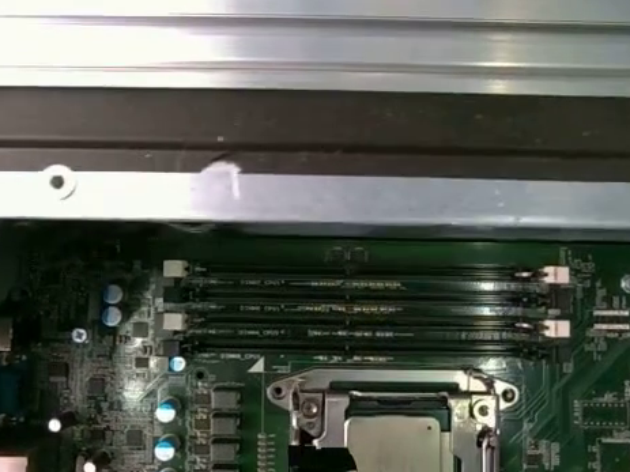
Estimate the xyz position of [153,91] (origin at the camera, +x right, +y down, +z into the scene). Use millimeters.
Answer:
(-22, -20, 73)

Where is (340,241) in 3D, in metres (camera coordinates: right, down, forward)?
(0.010, 0.002, 0.225)

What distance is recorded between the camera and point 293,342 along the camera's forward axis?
21.9cm

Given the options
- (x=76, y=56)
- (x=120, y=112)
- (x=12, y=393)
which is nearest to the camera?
(x=120, y=112)

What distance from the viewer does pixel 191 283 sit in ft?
0.698

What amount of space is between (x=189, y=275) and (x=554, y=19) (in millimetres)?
202

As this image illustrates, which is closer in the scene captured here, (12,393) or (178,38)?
(12,393)

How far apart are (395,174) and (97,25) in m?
0.221

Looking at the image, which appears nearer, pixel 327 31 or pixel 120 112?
pixel 120 112

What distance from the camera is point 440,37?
25.4cm

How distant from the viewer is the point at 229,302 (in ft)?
0.714

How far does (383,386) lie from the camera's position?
0.720 feet

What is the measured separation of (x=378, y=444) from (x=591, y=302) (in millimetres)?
106

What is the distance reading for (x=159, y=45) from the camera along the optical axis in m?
0.245

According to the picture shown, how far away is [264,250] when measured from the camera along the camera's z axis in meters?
0.222

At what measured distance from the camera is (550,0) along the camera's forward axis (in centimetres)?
25.7

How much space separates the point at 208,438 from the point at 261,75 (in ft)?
0.527

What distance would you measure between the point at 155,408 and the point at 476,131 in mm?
184

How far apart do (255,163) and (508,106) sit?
0.036 meters

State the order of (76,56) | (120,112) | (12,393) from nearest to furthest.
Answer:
(120,112), (12,393), (76,56)

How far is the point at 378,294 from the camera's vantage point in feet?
0.731

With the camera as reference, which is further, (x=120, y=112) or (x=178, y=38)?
(x=178, y=38)

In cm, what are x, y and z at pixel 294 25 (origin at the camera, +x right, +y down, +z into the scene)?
(-1.0, -9.7, 25.0)
